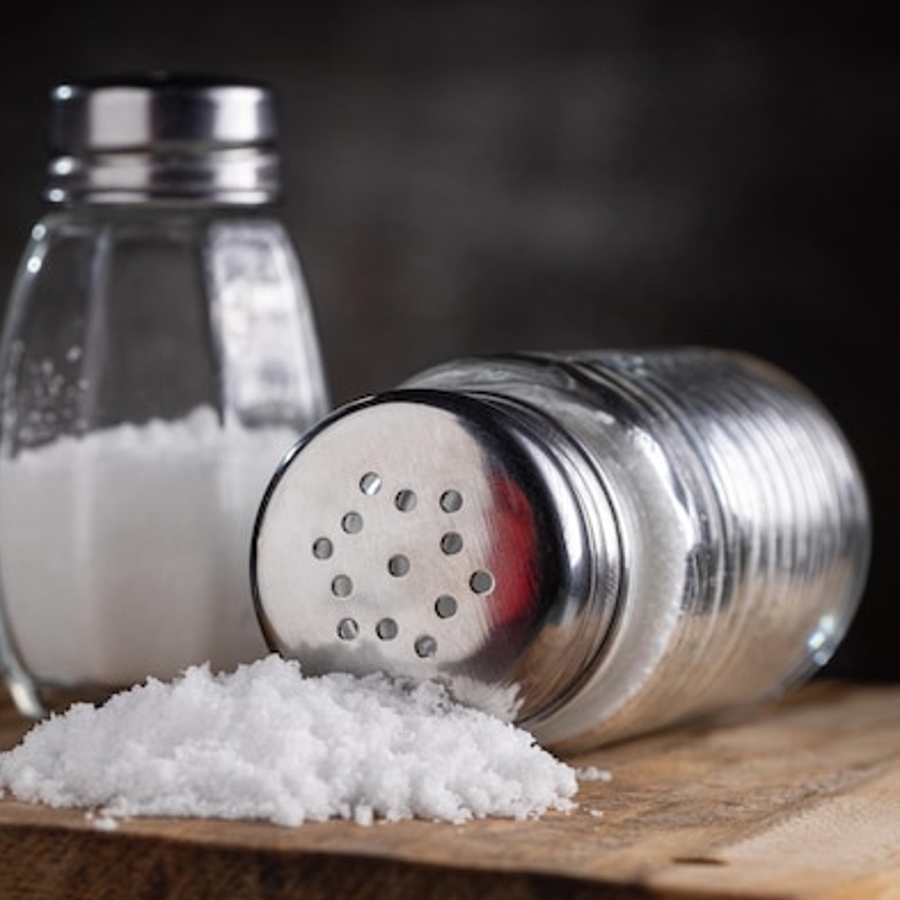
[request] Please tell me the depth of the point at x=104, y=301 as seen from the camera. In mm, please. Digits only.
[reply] 516
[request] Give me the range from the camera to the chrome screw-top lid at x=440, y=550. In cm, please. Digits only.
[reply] 44.8
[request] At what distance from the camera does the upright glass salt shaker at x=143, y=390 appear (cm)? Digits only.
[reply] 51.0
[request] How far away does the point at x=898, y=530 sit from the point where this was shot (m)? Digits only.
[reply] 0.683
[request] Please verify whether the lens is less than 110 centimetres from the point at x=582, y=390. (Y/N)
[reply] Y
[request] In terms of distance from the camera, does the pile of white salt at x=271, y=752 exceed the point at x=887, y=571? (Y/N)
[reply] N
